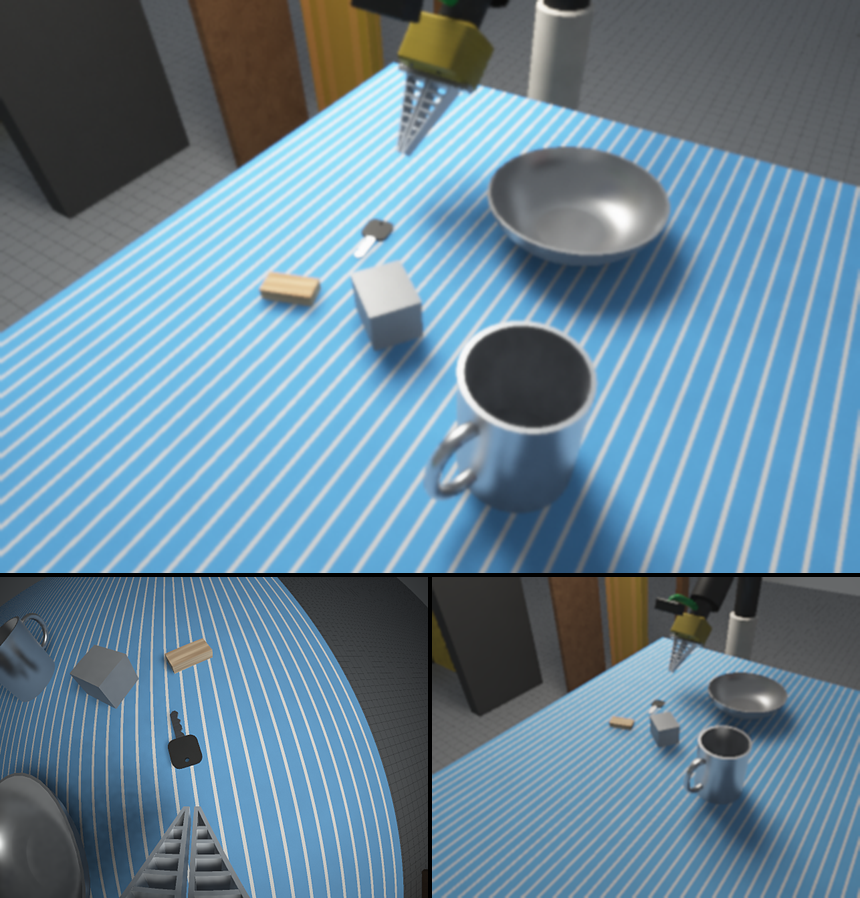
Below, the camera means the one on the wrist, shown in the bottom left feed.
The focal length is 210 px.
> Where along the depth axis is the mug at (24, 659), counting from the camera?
I'd estimate 7.1 inches.
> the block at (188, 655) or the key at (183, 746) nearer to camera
I'd say the key.
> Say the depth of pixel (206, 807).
Approximately 6.7 inches.
